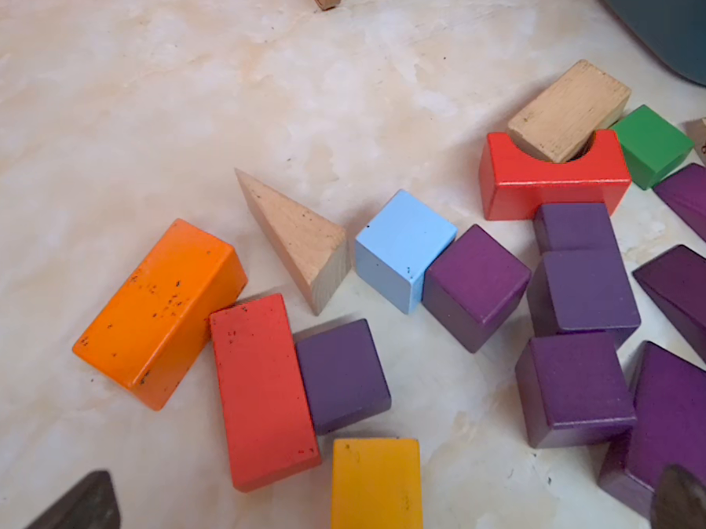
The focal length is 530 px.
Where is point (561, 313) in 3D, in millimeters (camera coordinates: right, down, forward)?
(75, 16, 189)

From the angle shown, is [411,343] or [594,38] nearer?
[411,343]

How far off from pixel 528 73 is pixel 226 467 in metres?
0.235

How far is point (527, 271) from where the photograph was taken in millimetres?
196

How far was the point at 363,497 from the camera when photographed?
180 mm

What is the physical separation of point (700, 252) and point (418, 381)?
137 millimetres

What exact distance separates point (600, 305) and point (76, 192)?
24.1cm

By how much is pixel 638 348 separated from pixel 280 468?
0.473 ft

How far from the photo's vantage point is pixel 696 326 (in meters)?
0.205

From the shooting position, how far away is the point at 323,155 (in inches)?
10.43

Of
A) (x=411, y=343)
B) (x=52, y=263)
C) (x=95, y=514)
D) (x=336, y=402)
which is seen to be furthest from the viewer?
(x=52, y=263)

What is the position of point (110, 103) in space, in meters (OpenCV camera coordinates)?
(-0.133, -0.085, 0.290)

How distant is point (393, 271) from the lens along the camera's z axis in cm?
20.3

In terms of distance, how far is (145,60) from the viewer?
303 mm

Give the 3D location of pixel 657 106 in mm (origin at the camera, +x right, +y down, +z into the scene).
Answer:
(163, -79, 266)

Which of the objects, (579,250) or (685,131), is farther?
(685,131)

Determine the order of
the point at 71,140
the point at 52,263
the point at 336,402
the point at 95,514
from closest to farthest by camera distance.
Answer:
the point at 95,514 < the point at 336,402 < the point at 52,263 < the point at 71,140

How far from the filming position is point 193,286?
0.203 meters

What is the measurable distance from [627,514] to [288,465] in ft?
0.382

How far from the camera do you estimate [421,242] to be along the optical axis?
20.5 cm

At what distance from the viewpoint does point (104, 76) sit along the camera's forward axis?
300mm

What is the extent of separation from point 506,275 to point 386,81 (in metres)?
0.140
